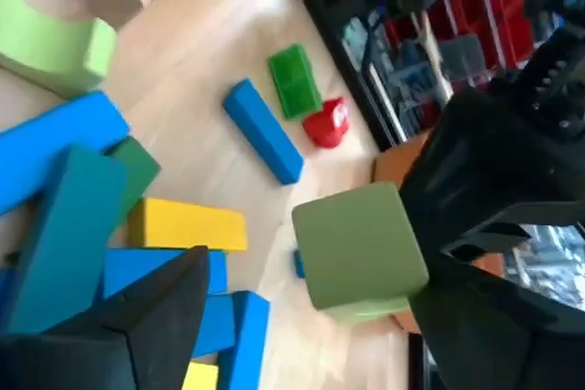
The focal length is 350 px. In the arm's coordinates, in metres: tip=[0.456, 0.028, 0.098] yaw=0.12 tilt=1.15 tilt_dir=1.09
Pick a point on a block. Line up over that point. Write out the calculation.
Block: pixel (362, 255)
Going straight down, the gripper lands at: (117, 298)
Offset right in the picture ≈ -0.008 m (as if seen from straight overhead; perspective puts the point's pixel right of the landing spot)
Offset up in the picture ≈ -0.007 m (as if seen from straight overhead; perspective puts the point's pixel above the landing spot)
Picture right, in the arm's axes = (cos(yaw), sin(yaw)) = (cos(0.12), sin(0.12)) = (0.993, 0.120)
Picture up, in the arm's axes = (-sin(yaw), cos(yaw)) = (-0.120, 0.993)
Move = offset right · picture right + offset up · picture up = -0.008 · (0.993, 0.120) + (-0.007) · (-0.120, 0.993) = (-0.007, -0.008) m
Goal = tip + move = (0.456, 0.028) + (-0.007, -0.008) = (0.449, 0.020) m
Length of the move = √((-0.007)² + (-0.008)²) = 0.011 m
Lined up before moving (within 0.02 m)? 0.011 < 0.02, so yes
